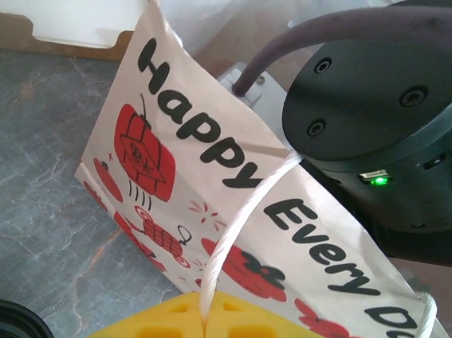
How much approach distance remains between the fingertips and the gift bag at (199, 135), in cm? Leave out the unit. -> 5.6
how much to move the arm left or right and up or down so it lines up with the gift bag at (199, 135)
[cm] Leave out the unit. Use signs: + is left and up. -> (+0.2, +3.7)
